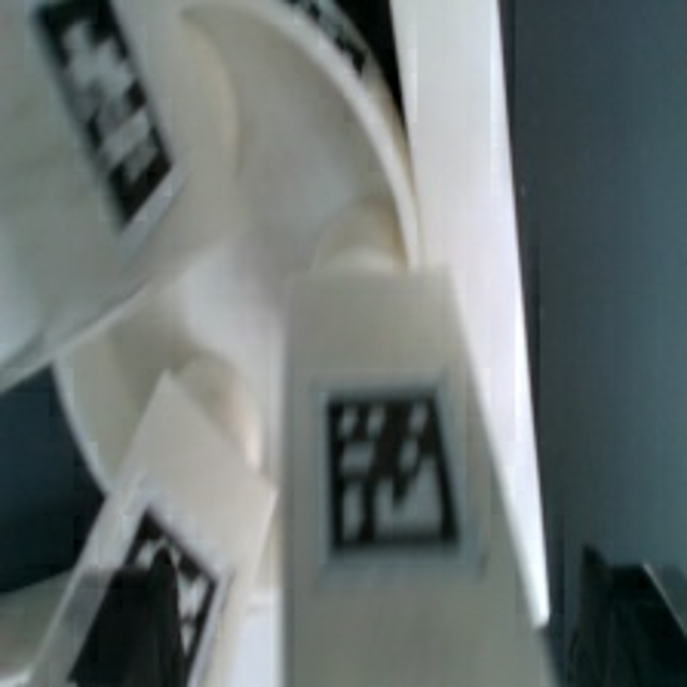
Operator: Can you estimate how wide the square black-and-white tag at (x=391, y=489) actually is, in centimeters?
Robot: 2.0 cm.
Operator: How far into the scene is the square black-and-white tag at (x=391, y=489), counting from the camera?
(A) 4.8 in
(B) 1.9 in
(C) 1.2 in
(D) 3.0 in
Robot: D
